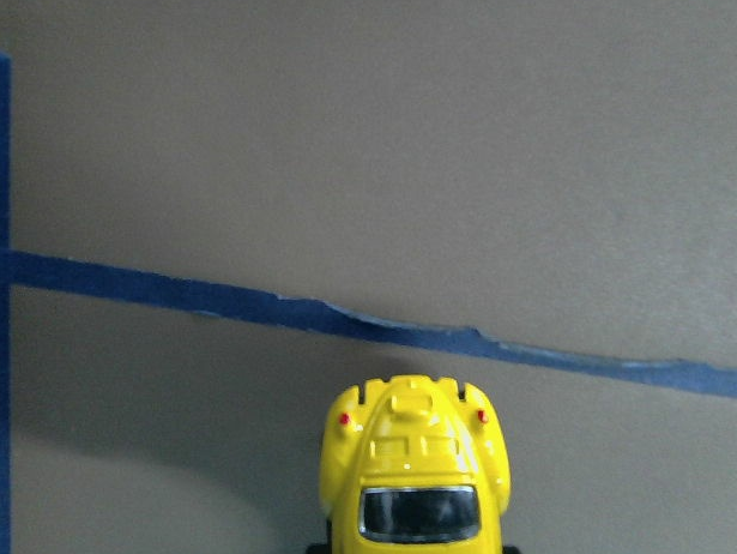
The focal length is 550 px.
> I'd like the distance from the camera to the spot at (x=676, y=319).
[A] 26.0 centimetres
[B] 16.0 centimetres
B
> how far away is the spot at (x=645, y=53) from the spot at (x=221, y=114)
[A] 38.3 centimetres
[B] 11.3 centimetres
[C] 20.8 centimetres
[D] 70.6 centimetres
B
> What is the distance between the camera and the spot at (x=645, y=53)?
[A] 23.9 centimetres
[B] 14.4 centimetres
B
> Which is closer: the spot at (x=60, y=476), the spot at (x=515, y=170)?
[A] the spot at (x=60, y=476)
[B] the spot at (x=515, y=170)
B
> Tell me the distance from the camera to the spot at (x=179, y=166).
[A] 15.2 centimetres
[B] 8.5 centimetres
A
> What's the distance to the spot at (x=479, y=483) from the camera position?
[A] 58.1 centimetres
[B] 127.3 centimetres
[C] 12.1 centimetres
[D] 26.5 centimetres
C
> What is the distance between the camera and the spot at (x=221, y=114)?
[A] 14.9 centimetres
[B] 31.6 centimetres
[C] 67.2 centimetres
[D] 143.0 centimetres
A
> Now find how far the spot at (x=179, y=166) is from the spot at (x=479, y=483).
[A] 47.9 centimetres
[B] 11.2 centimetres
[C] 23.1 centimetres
B
